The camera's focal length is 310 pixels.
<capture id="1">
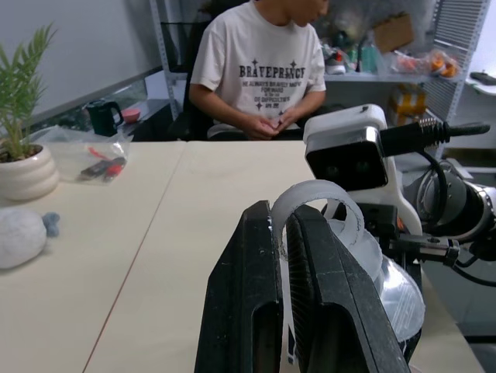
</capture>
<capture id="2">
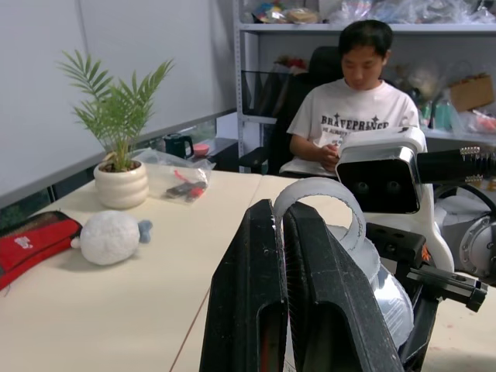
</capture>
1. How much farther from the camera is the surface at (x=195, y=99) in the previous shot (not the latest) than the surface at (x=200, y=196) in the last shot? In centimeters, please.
38.7 centimetres
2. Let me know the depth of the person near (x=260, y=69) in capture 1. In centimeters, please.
about 101.0 centimetres
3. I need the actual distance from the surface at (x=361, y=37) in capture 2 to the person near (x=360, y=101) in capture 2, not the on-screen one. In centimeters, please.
about 20.6 centimetres
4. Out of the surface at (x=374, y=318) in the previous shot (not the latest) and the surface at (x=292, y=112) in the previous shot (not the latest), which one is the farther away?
the surface at (x=292, y=112) in the previous shot (not the latest)
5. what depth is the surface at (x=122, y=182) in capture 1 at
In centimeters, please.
about 57.3 centimetres
